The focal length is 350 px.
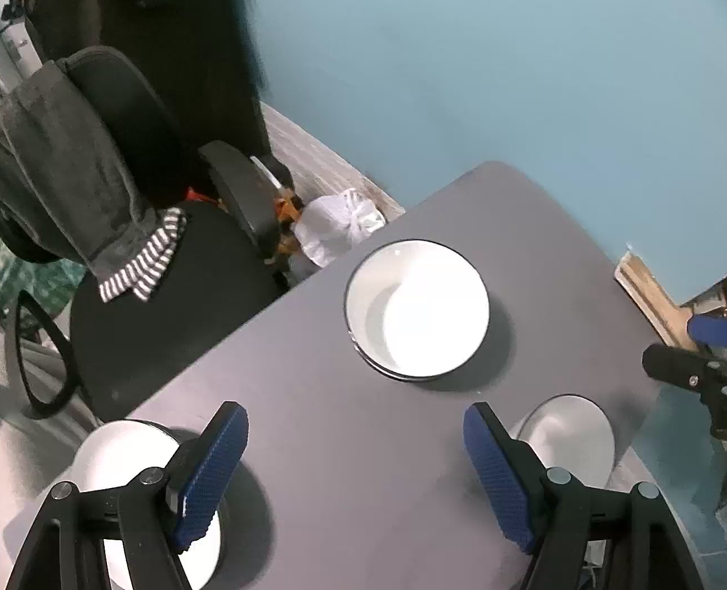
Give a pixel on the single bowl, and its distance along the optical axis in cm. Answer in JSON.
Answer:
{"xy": [568, 435], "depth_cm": 23.3}

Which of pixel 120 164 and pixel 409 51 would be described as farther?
pixel 120 164

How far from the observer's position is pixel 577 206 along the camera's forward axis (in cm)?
35.9

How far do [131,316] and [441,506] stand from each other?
59.7cm

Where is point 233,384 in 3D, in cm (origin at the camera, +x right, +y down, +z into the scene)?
(-11.8, 8.1, 28.8)

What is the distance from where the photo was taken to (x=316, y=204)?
29.71 inches

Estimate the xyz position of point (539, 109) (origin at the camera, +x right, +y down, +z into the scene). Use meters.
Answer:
(0.203, -0.215, 0.316)

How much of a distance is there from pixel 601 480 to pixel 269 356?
0.318m

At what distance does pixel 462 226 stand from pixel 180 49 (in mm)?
759

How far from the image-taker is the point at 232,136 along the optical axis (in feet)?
2.979

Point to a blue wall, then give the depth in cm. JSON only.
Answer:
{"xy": [523, 60], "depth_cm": 28.2}

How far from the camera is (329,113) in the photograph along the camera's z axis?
0.666m

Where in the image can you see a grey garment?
[59, 160]

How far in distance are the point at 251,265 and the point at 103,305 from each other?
330 millimetres

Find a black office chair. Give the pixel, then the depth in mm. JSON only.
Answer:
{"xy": [197, 286], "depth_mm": 564}

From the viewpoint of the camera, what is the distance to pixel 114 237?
0.560 m

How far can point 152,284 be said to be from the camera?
555 millimetres

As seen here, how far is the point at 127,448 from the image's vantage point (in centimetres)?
24.4

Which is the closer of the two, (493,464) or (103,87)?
(493,464)

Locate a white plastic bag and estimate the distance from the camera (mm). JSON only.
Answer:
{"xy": [339, 222], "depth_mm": 740}

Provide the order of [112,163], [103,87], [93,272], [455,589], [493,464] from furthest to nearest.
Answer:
[93,272]
[112,163]
[103,87]
[455,589]
[493,464]

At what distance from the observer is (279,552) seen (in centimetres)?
22.3
